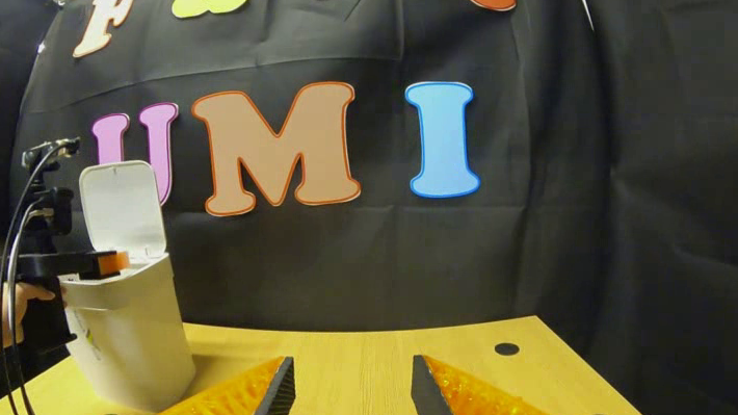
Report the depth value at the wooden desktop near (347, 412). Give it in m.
The wooden desktop near (347, 412) sits about 0.441 meters away.
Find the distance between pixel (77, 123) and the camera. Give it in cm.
It's roughly 65.6 centimeters from the lens.
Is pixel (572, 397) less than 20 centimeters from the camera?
No.
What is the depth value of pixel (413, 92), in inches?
Roughly 28.7 inches.
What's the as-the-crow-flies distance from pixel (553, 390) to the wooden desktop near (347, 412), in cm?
Looks like 35.2 centimeters.
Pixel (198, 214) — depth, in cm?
Looks like 73.8 centimeters.
